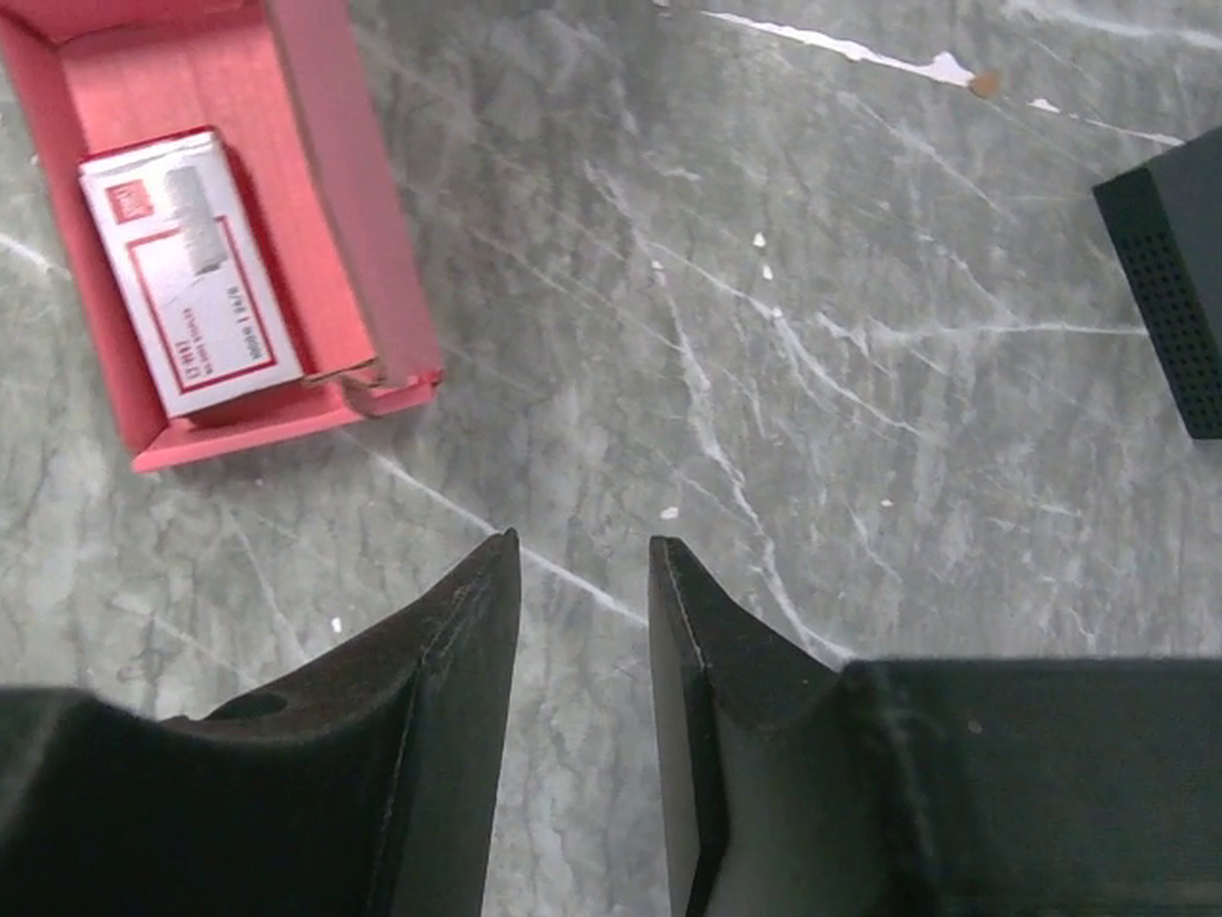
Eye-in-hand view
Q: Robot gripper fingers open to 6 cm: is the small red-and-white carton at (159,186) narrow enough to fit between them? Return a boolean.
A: true
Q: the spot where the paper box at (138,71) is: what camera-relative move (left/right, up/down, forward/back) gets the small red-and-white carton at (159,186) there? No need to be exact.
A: left: 1 cm; up: 4 cm; forward: 1 cm
